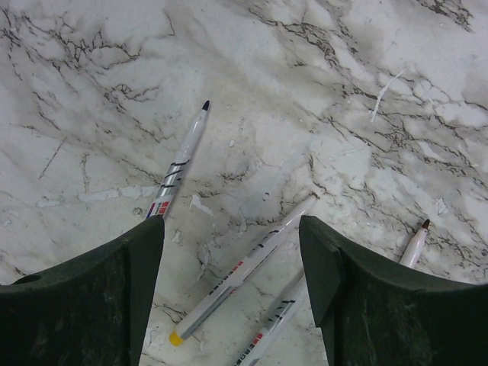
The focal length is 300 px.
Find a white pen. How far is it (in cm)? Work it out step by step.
Location: (236, 277)
Opposite edges: (171, 342), (314, 197)
Apparent size = √((314 − 171)² + (342 − 197)²) = 204 px
True size ≈ 12.9 cm
Distance from the camera = focal length × true size ÷ apparent size = 300 × 12.9 ÷ 204 = 19.0 cm
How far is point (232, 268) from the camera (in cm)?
19.5
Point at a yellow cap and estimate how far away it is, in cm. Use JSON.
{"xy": [175, 339], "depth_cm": 18.8}
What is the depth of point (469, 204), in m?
0.195
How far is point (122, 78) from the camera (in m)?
0.191
